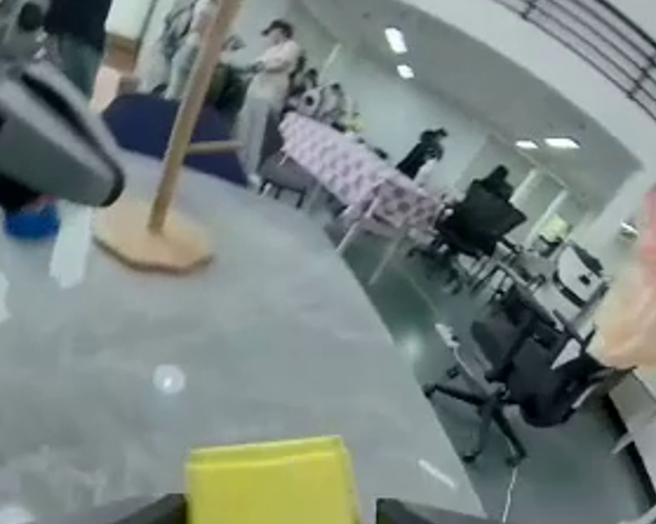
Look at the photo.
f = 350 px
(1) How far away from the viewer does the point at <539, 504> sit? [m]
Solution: 1.451 m.
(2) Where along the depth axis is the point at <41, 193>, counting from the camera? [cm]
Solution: 16.1 cm.
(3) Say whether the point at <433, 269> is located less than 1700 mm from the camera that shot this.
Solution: Nope.
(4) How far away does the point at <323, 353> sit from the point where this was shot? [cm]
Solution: 41.7 cm.
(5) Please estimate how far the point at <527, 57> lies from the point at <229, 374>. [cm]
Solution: 466.7 cm.
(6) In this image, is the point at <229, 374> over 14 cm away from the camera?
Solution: Yep.
